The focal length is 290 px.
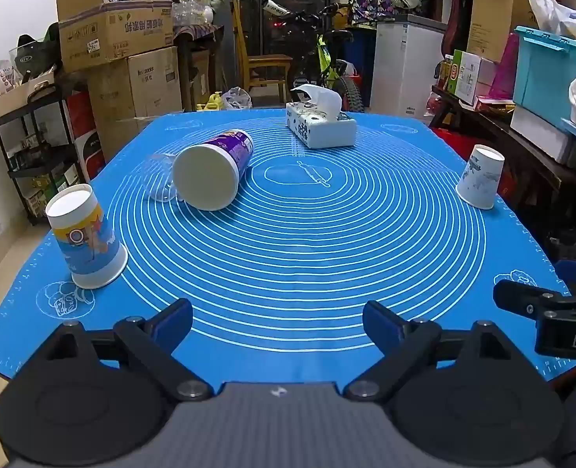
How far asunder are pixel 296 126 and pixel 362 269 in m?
0.336

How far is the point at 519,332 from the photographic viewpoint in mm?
204

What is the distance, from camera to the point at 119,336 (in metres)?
0.076

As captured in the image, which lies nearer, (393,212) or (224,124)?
(393,212)

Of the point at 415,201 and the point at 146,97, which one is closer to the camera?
the point at 415,201

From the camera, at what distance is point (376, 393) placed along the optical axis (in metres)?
0.057

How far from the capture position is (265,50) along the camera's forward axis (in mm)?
2715

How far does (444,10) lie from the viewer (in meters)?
1.418

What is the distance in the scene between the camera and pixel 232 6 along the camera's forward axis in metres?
1.615

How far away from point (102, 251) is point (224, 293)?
0.401 ft

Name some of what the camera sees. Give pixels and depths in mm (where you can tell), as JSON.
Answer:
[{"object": "white wall", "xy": [1, 21]}, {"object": "cup", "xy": [216, 170], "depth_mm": 308}, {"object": "white cabinet", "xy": [406, 64], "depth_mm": 1291}, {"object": "wooden chair", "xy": [265, 66]}, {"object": "black bicycle", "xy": [326, 60]}, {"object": "mat", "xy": [299, 252], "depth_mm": 288}]

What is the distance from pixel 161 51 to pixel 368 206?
1.162 m

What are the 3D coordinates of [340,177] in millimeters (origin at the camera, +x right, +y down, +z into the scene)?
(75, -80, 407)

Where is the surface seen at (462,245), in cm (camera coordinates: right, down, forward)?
(20.4, 1.4, 29.9)

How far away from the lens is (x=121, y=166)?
44.0cm

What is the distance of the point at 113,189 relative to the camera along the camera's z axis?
378mm

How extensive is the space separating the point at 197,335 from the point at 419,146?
0.526m
